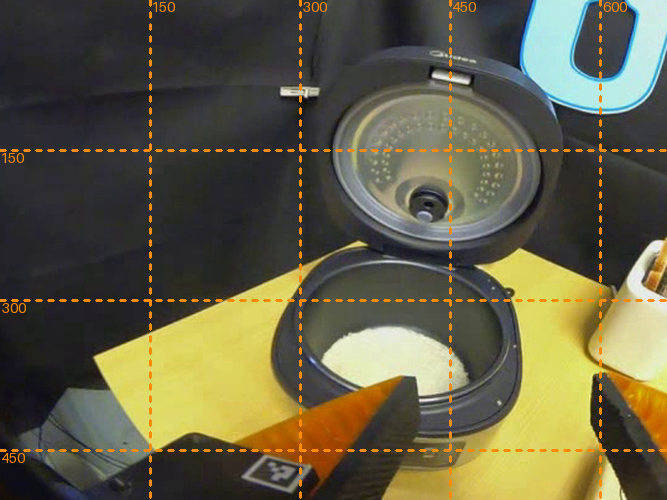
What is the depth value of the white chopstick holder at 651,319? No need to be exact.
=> 373 mm
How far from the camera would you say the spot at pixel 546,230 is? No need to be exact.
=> 725 mm
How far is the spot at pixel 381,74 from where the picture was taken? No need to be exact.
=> 291 mm
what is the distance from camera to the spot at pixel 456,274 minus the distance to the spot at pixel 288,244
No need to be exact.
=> -784 mm
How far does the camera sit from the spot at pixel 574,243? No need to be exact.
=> 689 mm
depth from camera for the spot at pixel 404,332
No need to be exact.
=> 475 mm
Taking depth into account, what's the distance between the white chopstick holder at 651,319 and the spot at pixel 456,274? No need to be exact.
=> 270 mm
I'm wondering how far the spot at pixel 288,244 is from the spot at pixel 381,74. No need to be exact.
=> 934 mm
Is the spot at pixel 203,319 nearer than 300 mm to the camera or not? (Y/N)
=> N
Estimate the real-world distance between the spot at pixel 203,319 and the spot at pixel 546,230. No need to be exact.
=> 677 mm
